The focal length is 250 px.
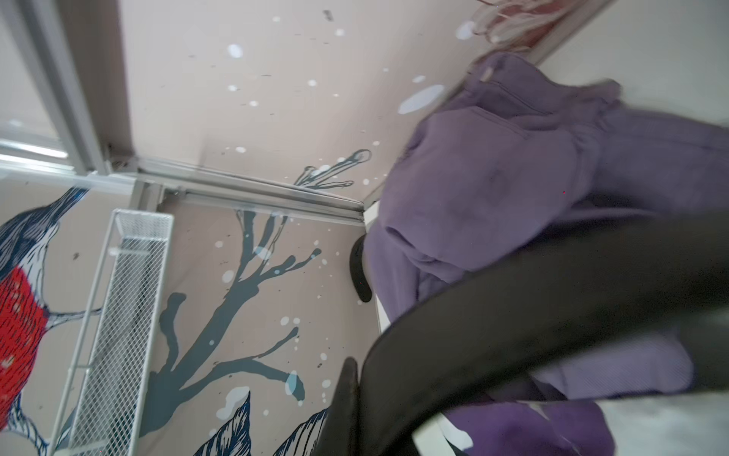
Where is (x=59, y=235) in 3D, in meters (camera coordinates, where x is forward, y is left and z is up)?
(0.320, 0.380, -0.015)

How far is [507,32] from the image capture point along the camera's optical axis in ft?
0.953

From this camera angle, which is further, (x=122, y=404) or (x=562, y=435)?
(x=122, y=404)

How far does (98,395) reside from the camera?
0.262 metres

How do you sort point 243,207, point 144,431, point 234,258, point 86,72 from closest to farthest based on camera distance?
point 86,72 → point 144,431 → point 234,258 → point 243,207

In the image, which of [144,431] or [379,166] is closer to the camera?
[144,431]

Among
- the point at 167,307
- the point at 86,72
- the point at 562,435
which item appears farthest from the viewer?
the point at 167,307

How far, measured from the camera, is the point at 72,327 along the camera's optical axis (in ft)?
0.972

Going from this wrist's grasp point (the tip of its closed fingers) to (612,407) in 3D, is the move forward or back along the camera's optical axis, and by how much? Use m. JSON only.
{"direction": "forward", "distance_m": 0.063}

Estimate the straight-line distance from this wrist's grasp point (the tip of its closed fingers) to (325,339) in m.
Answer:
0.394

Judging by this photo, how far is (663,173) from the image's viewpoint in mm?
181

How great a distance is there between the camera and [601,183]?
0.680ft

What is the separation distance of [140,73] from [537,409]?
469 millimetres

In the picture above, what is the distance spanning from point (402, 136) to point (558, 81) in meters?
0.209

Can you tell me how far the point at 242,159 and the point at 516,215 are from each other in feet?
1.288

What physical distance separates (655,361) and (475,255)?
0.111 meters

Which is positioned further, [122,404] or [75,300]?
[75,300]

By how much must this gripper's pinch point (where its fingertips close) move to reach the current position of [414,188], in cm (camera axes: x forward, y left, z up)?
(14.2, -4.7, 8.0)

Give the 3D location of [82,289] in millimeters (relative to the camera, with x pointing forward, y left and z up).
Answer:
(313, 343, -77)

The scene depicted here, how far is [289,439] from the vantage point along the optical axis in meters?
0.371

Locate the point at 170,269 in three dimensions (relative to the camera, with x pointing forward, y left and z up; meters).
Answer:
(0.371, 0.279, -0.064)

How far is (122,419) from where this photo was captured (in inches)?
10.42

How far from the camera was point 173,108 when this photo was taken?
1.046 ft

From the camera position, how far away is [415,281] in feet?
1.064

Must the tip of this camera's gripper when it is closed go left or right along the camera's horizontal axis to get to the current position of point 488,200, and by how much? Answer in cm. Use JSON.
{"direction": "right", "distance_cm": 9.6}

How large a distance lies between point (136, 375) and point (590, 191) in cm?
47.5

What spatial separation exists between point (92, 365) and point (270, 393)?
20.8 centimetres
